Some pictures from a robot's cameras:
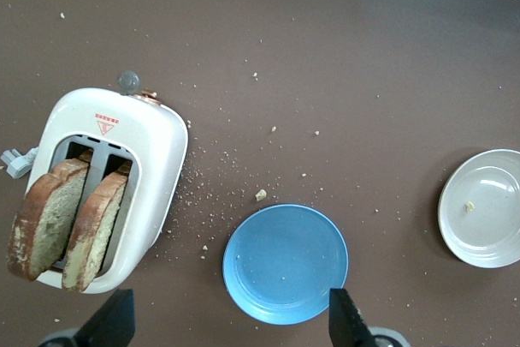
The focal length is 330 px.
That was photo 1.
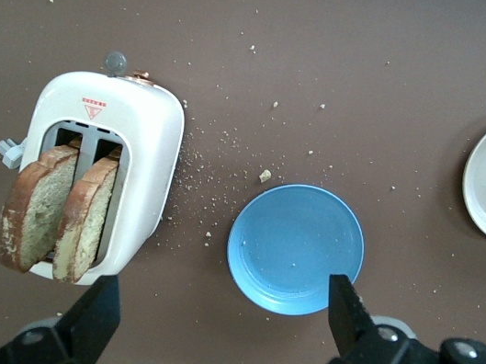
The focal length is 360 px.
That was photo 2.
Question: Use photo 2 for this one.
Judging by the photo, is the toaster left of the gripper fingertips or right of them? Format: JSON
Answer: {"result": "left"}

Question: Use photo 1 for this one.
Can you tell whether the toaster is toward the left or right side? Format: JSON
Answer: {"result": "left"}

